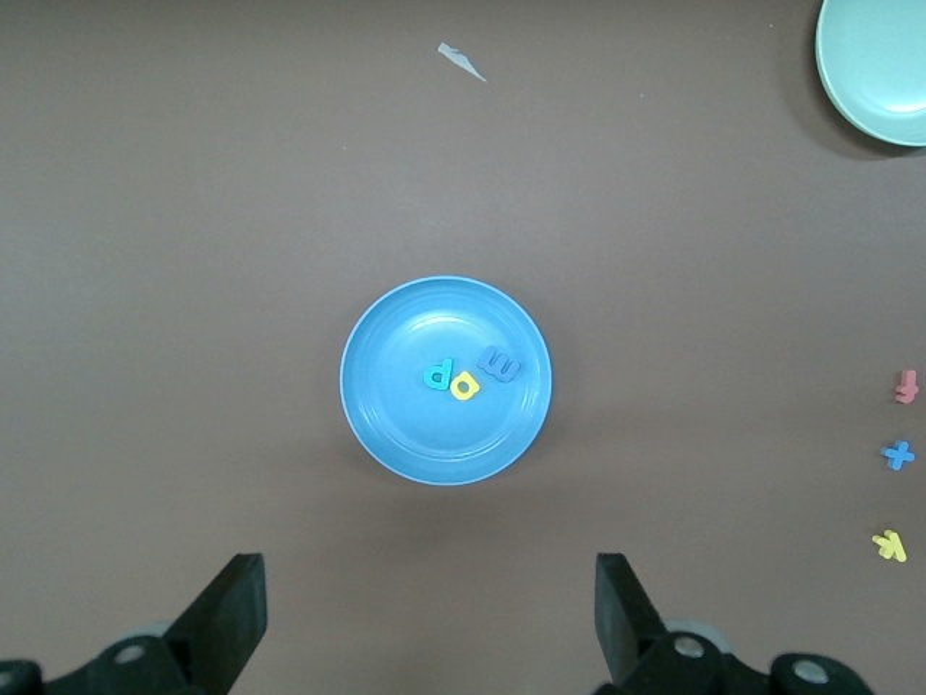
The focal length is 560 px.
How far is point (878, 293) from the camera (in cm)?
54.8
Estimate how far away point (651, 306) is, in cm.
54.6
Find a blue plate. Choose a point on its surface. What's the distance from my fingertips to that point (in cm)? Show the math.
Where the fingertips would meet: pixel (432, 566), depth ≈ 16.4 cm
Blue plate: pixel (420, 435), depth ≈ 54.7 cm
Forward = object depth - fingertip depth = 54.7 - 16.4 = 38.3 cm
Right of the fingertips ≈ -3.6 cm
Down from the fingertips ≈ 1.7 cm
Straight-line distance = sqrt(forward^2 + right^2 + down^2) = sqrt(38.3^2 + (-3.6)^2 + 1.7^2) = 38.5 cm
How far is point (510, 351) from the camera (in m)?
0.541
